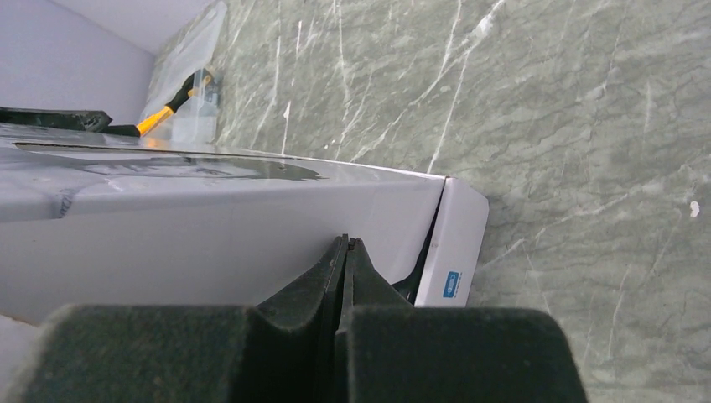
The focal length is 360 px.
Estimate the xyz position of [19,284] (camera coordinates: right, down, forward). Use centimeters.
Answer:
(-8.3, 2.0, 8.7)

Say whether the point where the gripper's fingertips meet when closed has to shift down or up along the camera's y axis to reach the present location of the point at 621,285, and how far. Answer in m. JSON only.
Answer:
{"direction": "down", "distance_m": 0.026}

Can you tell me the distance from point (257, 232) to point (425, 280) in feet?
0.34

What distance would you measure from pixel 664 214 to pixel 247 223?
20.5cm

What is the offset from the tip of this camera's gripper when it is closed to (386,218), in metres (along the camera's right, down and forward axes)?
(0.017, -0.010, 0.023)

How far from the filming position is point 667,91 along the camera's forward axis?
0.645 ft

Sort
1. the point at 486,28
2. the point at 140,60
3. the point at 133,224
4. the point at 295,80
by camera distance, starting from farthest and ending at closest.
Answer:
1. the point at 140,60
2. the point at 295,80
3. the point at 486,28
4. the point at 133,224

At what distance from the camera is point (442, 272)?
20.4 centimetres

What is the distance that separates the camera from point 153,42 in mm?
789

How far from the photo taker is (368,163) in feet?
1.06

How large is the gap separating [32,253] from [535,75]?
0.27 m

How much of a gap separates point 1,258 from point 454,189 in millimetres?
179

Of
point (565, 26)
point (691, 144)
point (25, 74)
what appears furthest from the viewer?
point (25, 74)

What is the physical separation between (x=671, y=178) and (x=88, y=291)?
0.834 ft

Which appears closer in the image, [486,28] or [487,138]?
[487,138]

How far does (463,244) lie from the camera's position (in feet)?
0.71

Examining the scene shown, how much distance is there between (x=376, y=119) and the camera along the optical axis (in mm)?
330

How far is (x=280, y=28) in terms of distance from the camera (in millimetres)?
477

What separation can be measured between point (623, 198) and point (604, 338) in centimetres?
7.6

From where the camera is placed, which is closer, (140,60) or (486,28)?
(486,28)

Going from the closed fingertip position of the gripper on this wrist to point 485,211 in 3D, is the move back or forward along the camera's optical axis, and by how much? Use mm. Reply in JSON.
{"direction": "forward", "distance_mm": 86}

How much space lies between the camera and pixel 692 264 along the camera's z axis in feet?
0.57

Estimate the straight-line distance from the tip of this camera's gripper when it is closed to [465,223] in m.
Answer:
0.10

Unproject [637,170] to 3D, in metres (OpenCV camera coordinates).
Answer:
(0.151, -0.016, 0.197)

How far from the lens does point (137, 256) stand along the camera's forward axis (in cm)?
10.3

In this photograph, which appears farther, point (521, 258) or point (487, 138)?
point (487, 138)

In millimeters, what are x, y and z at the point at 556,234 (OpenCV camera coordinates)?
(116, 21, 216)
